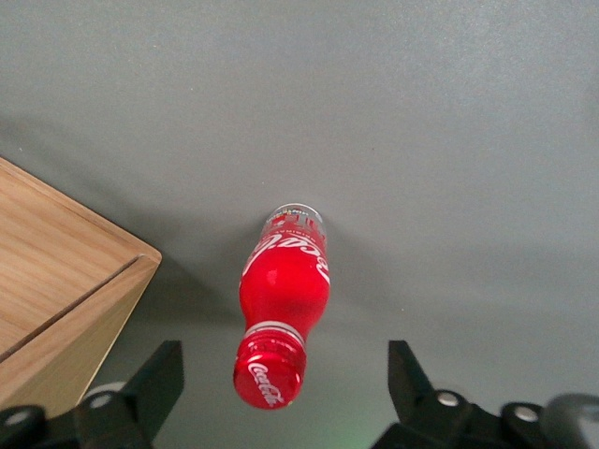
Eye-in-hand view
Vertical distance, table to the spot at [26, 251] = 90 mm
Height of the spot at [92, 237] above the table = 39 mm
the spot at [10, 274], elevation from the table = 115 mm
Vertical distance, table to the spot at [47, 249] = 78 mm
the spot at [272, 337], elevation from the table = 176 mm
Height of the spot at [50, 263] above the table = 89 mm
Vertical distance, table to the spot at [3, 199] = 54 mm
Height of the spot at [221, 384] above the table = 0 mm
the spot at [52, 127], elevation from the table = 0 mm
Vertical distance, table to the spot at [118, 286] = 72 mm
